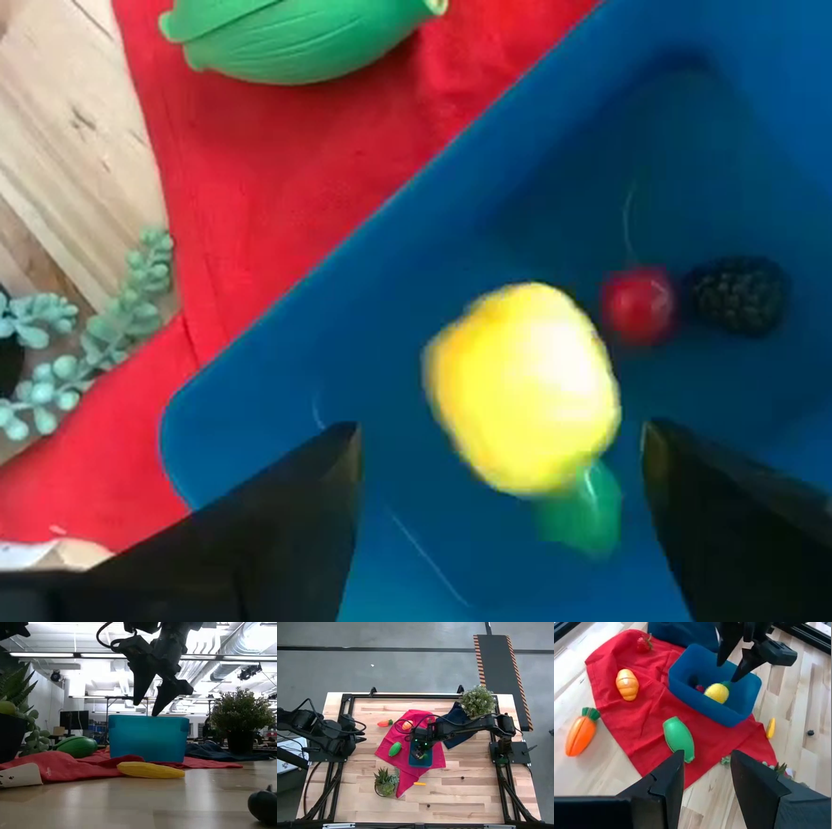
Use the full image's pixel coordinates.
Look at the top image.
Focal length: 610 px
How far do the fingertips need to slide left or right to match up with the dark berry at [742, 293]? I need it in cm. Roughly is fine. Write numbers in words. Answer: right: seven centimetres
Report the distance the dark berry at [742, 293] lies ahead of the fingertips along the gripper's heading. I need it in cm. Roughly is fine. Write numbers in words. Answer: seven centimetres
